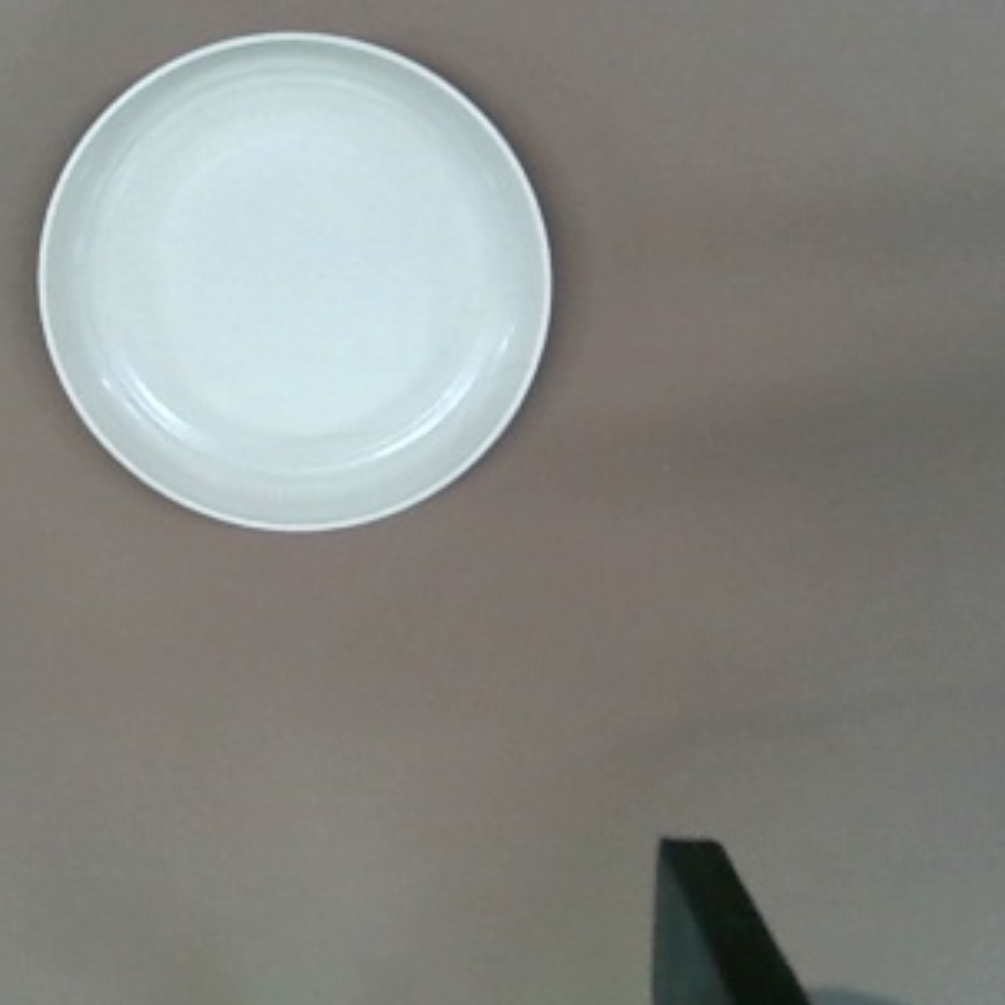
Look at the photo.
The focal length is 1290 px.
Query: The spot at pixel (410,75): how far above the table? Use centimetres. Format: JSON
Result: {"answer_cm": 2.0}
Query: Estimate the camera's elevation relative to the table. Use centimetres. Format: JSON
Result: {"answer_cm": 50.9}
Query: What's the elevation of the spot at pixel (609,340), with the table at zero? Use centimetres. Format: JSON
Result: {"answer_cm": 0.0}
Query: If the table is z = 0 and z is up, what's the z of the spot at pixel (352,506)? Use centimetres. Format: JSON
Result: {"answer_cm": 1.7}
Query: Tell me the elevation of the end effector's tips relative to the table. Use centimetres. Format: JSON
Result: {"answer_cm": 37.3}
